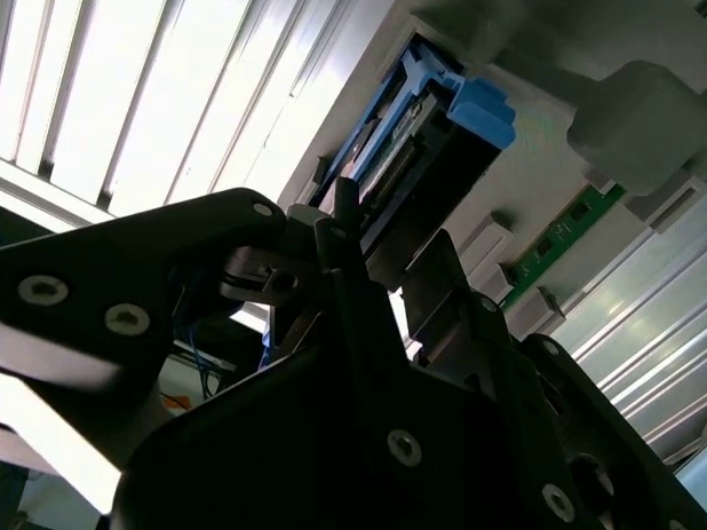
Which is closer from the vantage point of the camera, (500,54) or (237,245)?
(237,245)

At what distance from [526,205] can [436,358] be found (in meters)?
0.193

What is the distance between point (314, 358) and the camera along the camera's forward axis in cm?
8.4

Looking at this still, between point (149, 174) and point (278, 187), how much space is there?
84mm

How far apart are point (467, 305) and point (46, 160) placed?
11.69 inches

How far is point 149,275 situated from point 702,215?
1.089 ft

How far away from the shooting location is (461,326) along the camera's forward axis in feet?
0.366

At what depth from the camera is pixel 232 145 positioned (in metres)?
0.278

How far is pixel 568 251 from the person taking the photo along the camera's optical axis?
0.954ft

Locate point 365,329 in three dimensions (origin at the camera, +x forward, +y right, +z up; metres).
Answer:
(0.086, 0.002, -0.012)

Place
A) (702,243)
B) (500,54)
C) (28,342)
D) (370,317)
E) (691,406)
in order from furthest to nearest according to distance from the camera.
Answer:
(691,406) → (702,243) → (500,54) → (370,317) → (28,342)

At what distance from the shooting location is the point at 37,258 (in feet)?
0.231

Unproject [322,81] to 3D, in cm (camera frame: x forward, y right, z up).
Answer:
(25.6, -1.8, 10.4)

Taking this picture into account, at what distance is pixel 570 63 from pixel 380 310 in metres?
0.217

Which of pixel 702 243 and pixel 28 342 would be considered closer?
pixel 28 342

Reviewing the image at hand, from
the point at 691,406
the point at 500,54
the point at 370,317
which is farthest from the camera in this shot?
the point at 691,406

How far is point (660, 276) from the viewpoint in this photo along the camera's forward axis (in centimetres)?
30.8

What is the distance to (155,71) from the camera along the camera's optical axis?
257 mm

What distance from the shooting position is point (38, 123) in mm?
275

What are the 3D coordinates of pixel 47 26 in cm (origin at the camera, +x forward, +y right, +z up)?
(24.7, -17.0, 13.3)

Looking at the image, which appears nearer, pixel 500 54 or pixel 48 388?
pixel 48 388

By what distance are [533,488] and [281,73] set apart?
24.4 centimetres

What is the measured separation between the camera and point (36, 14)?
0.244 meters
